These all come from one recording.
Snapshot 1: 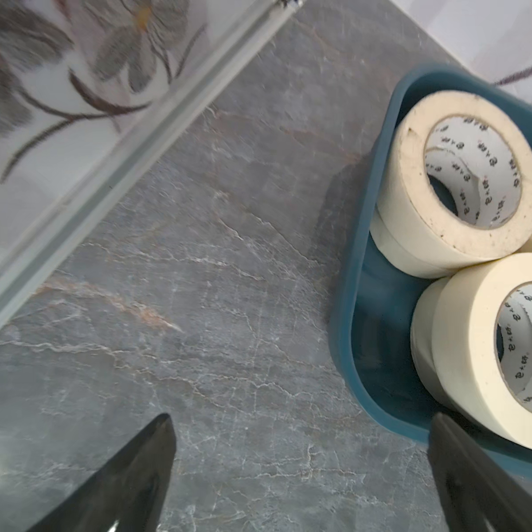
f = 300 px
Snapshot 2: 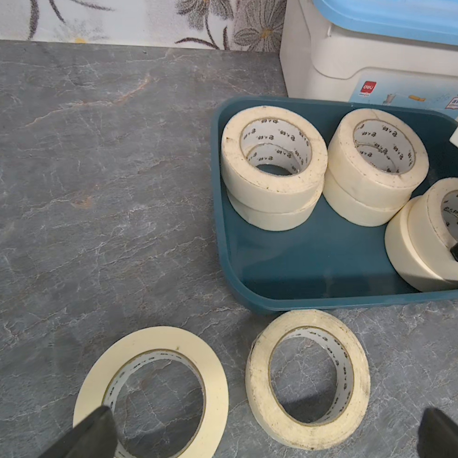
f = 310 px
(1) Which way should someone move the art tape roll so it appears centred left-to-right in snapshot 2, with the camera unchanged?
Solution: Left.
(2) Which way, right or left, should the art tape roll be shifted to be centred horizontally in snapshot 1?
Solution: Left.
